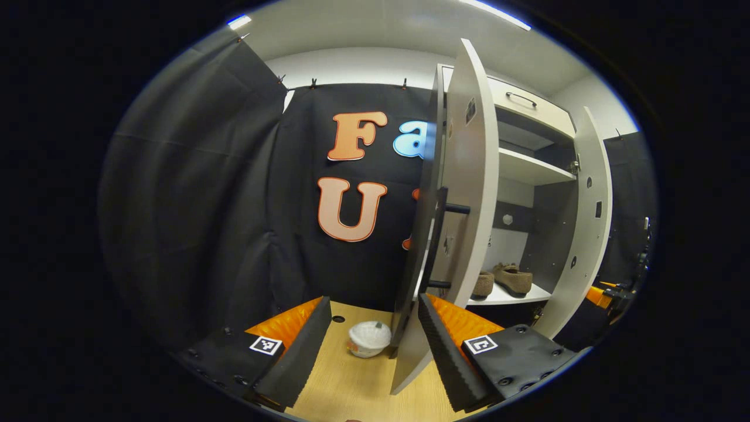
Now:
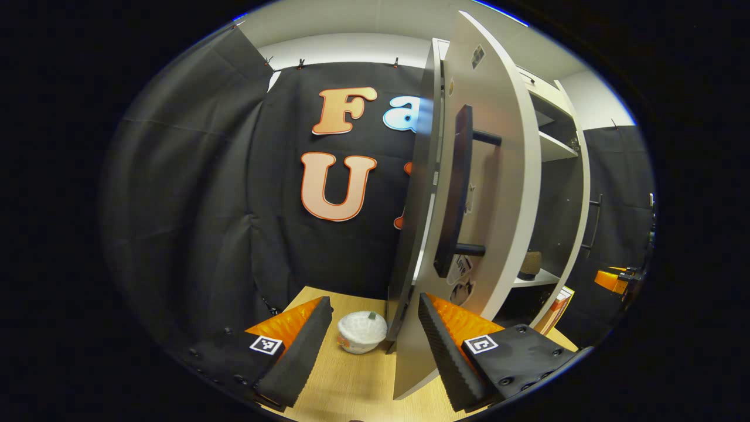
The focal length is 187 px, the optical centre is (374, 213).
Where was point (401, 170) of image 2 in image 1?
[409, 196]
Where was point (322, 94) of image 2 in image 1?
[335, 118]
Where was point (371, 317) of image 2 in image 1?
[378, 326]
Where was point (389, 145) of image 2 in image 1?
[399, 172]
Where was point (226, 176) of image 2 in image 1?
[247, 197]
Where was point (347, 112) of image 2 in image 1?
[359, 138]
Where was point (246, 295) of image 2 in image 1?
[262, 304]
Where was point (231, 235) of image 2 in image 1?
[252, 251]
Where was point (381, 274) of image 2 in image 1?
[389, 290]
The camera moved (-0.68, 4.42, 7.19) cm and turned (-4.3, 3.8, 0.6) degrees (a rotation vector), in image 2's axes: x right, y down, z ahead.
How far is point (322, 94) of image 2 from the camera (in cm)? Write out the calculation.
Match in image 1: (335, 118)
Lens distortion: too large to triangulate
Depth: about 69.4 cm
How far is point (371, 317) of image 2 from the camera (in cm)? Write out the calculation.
Match in image 1: (378, 326)
Lens distortion: too large to triangulate
Depth: about 46.6 cm
